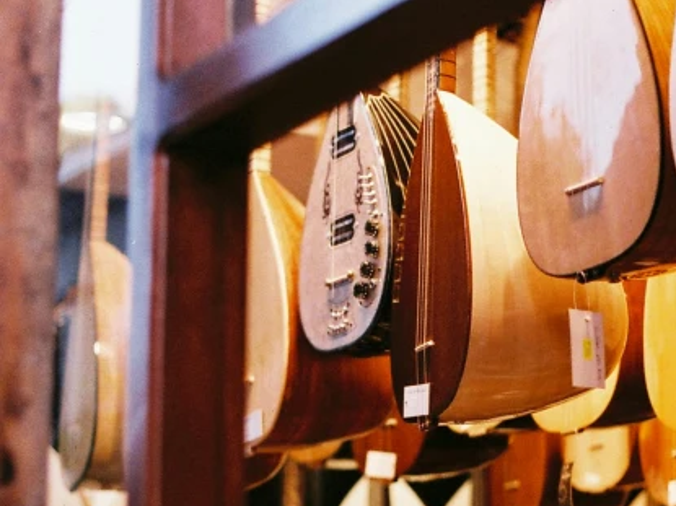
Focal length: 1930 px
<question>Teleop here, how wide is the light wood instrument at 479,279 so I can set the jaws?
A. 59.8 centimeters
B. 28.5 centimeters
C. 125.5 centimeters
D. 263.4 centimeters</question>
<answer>B. 28.5 centimeters</answer>
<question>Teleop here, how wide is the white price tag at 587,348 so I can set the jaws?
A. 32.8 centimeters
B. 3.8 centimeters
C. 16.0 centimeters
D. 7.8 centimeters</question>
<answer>B. 3.8 centimeters</answer>
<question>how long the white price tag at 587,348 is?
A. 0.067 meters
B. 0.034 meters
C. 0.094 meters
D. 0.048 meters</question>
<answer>C. 0.094 meters</answer>
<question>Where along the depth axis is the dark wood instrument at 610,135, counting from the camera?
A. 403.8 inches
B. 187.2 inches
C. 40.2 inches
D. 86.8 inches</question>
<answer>D. 86.8 inches</answer>
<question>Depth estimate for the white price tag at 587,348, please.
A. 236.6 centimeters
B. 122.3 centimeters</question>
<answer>A. 236.6 centimeters</answer>
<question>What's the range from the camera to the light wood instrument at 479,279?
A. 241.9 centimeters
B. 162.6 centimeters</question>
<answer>A. 241.9 centimeters</answer>
